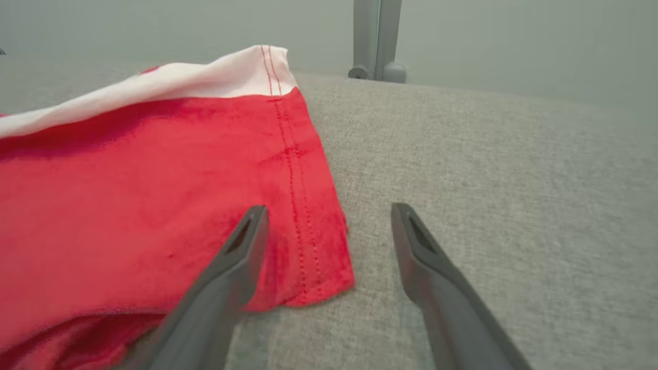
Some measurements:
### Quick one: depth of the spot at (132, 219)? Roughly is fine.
0.12 m.

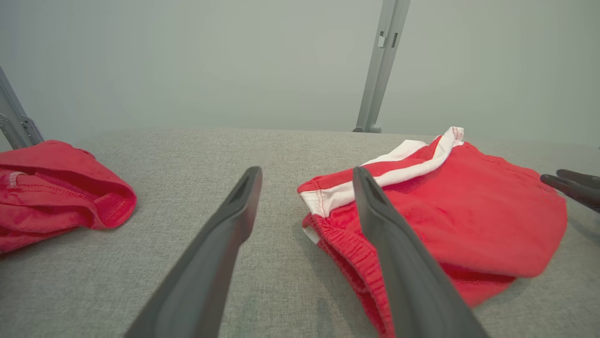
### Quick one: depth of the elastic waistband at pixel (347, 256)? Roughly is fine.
0.14 m.

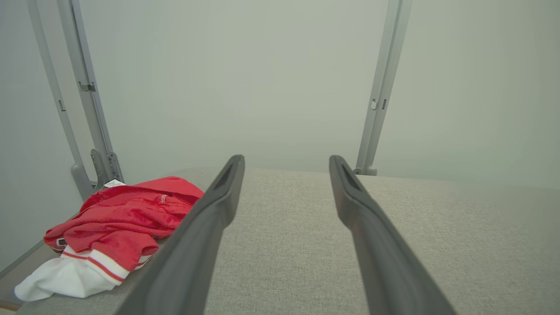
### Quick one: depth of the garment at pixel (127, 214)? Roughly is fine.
0.28 m.

